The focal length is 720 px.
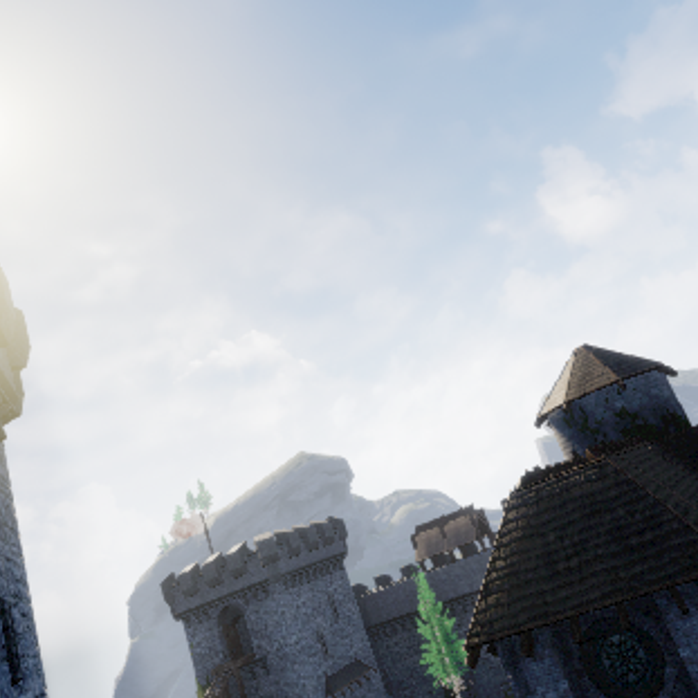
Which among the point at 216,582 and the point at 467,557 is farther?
the point at 467,557

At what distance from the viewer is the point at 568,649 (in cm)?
1895

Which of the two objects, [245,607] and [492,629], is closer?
[492,629]

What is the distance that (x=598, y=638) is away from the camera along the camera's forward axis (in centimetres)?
1873

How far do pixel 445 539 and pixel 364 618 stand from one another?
34.0ft

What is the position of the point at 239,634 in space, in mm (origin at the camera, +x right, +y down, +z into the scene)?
(-8591, 22088, 58926)

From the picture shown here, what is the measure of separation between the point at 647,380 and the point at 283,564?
34150mm

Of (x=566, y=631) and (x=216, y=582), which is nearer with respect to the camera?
(x=566, y=631)

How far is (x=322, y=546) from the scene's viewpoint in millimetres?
60886

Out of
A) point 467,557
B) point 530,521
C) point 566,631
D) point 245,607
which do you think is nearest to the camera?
point 566,631

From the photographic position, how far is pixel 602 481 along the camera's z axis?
19.8m

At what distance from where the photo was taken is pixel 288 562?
56.4 metres

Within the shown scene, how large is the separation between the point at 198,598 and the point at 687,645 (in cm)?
4671

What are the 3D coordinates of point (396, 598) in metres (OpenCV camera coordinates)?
(4.18, 21.42, 65.03)

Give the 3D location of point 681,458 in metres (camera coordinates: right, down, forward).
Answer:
(13.03, 4.18, 28.54)

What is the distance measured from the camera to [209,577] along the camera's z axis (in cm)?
5690

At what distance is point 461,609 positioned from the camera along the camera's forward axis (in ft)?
205

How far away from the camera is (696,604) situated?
17.3 m

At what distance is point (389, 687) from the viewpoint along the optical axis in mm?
65326

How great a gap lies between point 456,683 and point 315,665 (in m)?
10.4

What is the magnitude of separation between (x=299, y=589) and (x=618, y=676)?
41061 mm

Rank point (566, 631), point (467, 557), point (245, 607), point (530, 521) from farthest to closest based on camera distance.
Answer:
point (467, 557)
point (245, 607)
point (530, 521)
point (566, 631)

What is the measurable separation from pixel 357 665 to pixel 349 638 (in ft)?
6.65
